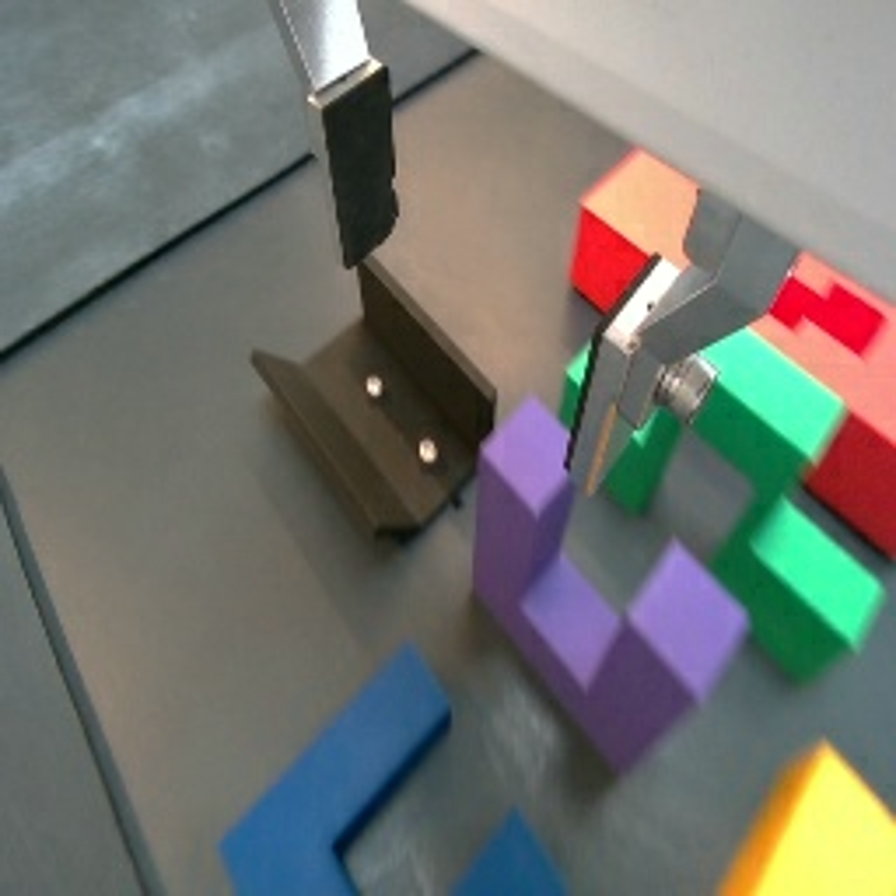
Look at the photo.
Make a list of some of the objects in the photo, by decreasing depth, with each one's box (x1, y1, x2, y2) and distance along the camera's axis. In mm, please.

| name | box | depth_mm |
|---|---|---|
| red block | [570, 150, 696, 312] | 343 |
| black metal bracket | [252, 259, 497, 536] | 337 |
| green block | [560, 343, 592, 427] | 300 |
| green block | [606, 410, 682, 514] | 282 |
| green block | [714, 497, 886, 679] | 241 |
| blue block | [220, 648, 452, 896] | 218 |
| green block | [693, 329, 844, 504] | 216 |
| yellow block | [718, 742, 896, 896] | 209 |
| purple block | [472, 399, 574, 606] | 204 |
| purple block | [584, 542, 749, 770] | 181 |

